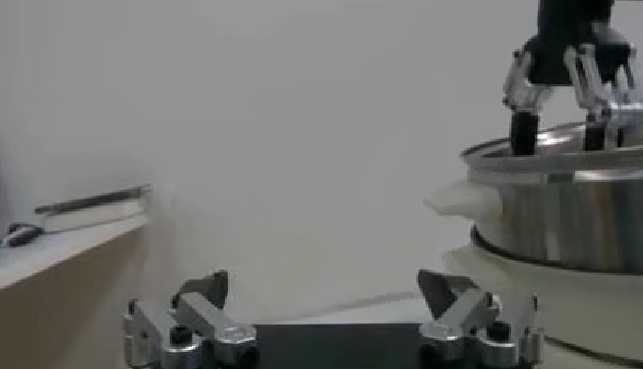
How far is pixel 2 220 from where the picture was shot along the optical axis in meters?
0.740

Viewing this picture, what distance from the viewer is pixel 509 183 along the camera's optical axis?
0.313m

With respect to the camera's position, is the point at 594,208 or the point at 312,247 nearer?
the point at 594,208

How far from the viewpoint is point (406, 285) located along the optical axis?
72.8 cm

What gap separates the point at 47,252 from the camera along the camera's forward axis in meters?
0.499

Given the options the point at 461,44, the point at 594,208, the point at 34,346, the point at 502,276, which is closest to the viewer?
the point at 594,208

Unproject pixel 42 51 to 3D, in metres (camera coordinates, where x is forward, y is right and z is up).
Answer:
(0.714, -0.434, 0.207)

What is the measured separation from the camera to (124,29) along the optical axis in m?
0.704

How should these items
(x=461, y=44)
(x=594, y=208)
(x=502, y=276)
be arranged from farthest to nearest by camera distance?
(x=461, y=44), (x=502, y=276), (x=594, y=208)

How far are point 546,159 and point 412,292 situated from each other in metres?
0.464

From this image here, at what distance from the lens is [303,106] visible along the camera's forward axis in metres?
0.703

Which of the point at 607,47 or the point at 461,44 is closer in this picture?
the point at 607,47

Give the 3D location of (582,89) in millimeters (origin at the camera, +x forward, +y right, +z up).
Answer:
(345, 186, 68)

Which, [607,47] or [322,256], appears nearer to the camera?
[607,47]

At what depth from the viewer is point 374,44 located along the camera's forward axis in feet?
2.263

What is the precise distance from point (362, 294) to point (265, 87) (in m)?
0.343

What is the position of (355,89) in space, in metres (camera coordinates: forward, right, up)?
(0.698, 0.049, 0.139)

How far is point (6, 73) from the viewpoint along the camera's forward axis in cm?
72.0

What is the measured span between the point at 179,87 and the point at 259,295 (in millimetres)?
339

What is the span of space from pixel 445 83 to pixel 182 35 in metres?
0.395

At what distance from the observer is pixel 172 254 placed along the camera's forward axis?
73.5cm

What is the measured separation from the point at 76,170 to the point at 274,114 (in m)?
0.325

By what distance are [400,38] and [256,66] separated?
21.4cm
